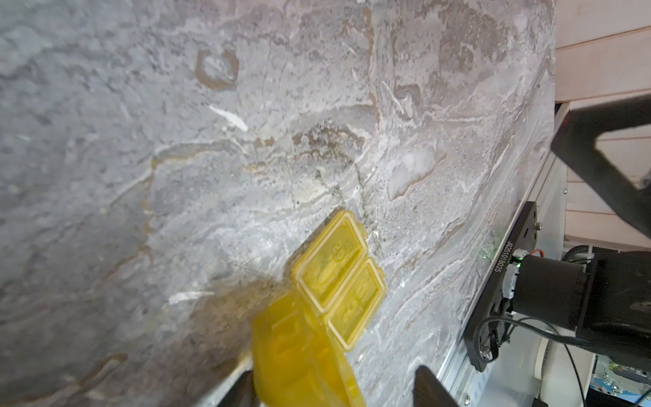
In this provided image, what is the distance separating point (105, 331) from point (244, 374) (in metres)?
0.040

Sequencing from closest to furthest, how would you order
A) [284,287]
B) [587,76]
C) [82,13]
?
[82,13]
[284,287]
[587,76]

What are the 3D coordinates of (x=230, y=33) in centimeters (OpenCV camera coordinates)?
(-2.9, -4.8, 9.0)

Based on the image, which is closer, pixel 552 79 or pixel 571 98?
pixel 552 79

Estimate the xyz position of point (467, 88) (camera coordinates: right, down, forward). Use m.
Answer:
(0.101, -0.076, 0.200)

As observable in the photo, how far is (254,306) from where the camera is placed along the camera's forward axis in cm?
10.4

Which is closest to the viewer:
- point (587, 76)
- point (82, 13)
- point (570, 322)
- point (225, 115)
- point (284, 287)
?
point (82, 13)

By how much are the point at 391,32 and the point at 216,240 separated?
0.397 feet

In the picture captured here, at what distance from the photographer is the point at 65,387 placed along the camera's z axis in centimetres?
7.0

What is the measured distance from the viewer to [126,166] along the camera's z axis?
7.6cm

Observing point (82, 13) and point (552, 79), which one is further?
point (552, 79)

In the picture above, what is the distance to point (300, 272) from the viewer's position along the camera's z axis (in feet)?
0.377

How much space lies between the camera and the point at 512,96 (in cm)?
26.4

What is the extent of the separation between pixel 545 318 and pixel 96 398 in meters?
0.347

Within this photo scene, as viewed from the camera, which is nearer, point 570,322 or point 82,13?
point 82,13

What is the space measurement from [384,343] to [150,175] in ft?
0.484

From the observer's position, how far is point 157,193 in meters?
0.080

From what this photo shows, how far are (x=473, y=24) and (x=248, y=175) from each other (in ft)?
0.631

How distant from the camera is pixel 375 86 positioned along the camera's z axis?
0.445 feet

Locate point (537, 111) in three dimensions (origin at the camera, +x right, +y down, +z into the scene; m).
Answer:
(0.248, -0.100, 0.323)

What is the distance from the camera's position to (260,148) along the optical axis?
0.327 ft

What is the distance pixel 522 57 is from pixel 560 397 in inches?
23.48

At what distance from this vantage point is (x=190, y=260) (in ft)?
0.287
